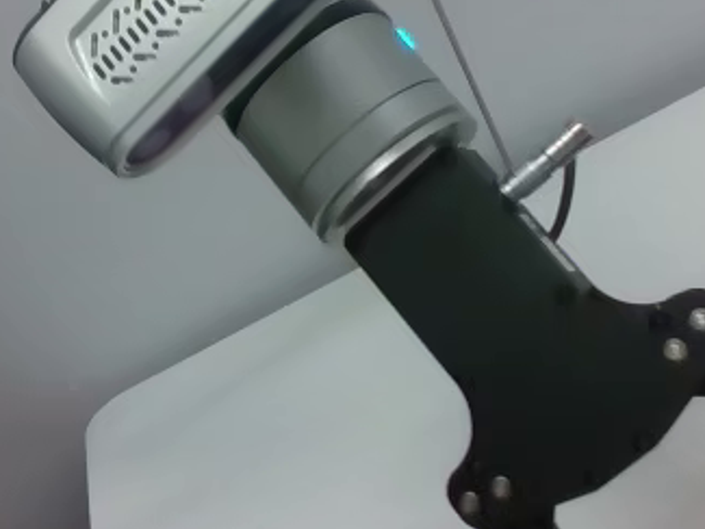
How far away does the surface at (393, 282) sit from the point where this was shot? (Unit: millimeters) 367 mm
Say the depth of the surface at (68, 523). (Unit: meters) 0.829 m
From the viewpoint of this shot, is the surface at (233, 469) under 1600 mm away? yes
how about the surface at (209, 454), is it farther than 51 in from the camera no
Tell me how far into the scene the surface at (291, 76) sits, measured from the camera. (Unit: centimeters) 35.7 cm
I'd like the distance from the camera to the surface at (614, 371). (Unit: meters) 0.351 m
